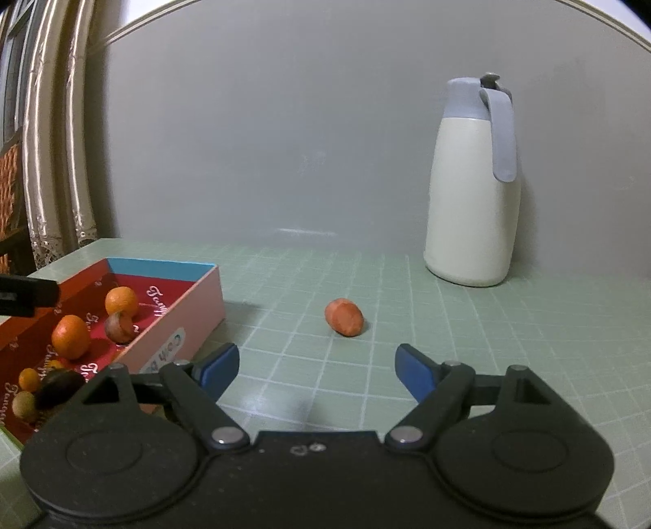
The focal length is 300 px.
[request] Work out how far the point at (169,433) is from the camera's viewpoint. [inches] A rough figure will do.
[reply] About 2 in.
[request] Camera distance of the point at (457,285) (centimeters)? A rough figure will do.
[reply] Close to 36 cm.
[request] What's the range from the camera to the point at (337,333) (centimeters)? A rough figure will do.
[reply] I'd say 28 cm.
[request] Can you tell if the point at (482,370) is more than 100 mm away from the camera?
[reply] yep
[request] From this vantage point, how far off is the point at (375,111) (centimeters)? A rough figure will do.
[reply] I'd estimate 42 cm.
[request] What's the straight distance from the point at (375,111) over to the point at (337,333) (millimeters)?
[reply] I get 351 mm.
